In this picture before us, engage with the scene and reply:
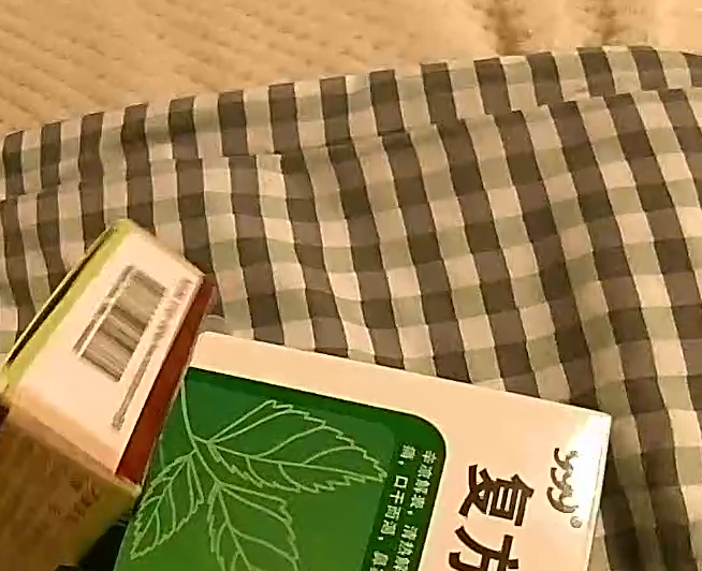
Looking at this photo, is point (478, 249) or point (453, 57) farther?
point (453, 57)

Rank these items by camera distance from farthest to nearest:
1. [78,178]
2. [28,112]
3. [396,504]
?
[28,112], [78,178], [396,504]

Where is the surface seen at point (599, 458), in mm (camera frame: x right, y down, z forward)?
(40, 26, 98)

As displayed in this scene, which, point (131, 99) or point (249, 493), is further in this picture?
point (131, 99)

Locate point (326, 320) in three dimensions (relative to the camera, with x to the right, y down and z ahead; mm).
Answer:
(-7, 10, 193)

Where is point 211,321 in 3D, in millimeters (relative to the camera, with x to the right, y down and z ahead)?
(-43, 11, 202)

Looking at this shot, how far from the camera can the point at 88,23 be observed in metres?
0.265

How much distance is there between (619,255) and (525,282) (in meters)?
0.030

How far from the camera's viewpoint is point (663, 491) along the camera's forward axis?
0.482ft

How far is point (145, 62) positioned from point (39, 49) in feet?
0.191

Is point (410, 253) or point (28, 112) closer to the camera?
point (410, 253)

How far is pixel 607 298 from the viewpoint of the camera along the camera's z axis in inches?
6.84

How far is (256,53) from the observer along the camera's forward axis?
0.820 feet

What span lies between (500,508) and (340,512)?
0.081 feet

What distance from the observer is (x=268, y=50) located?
0.819 feet

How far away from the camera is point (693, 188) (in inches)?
7.00

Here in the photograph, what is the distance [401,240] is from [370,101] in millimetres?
53

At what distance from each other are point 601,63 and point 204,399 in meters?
0.174

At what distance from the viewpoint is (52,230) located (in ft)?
0.726

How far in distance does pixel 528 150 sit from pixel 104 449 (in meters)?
0.157

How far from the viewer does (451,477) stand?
0.098m

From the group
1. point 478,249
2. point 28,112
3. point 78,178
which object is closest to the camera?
point 478,249

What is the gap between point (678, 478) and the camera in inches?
5.75
